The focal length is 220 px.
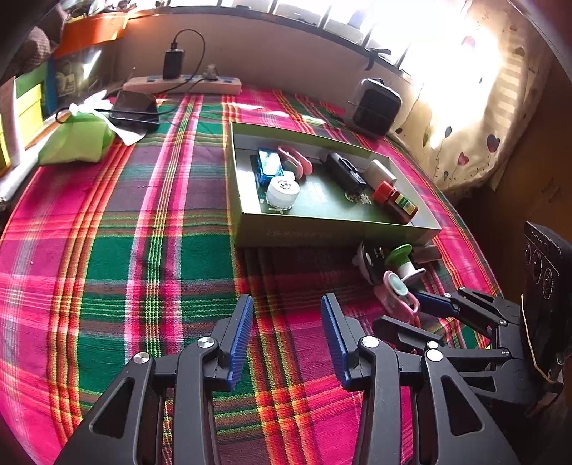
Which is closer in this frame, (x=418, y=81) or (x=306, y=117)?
(x=306, y=117)

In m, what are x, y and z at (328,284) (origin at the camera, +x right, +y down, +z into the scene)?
(0.033, 0.033, 0.168)

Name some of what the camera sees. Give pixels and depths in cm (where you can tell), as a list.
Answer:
- black grilled appliance [375, 107]: 39.2 cm
- phone [136, 107]: 21.9 cm
- green pouch [77, 138]
- power strip [182, 84]: 31.4 cm

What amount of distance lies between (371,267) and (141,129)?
0.304 m

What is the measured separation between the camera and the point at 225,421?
0.090 m

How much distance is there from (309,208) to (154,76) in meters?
0.463

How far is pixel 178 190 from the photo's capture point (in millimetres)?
178

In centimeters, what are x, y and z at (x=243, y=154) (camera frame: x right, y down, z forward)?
(-4.8, -10.2, 23.7)

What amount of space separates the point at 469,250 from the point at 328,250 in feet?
1.090

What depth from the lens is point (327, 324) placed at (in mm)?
101

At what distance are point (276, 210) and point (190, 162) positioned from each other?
107 millimetres

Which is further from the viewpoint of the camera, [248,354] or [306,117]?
[306,117]

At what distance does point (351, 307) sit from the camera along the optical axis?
0.532 ft

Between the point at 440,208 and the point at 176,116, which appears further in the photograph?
the point at 440,208

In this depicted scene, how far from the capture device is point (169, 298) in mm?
124

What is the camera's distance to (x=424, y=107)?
520 mm

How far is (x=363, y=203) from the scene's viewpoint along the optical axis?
252 mm

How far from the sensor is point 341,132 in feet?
1.312
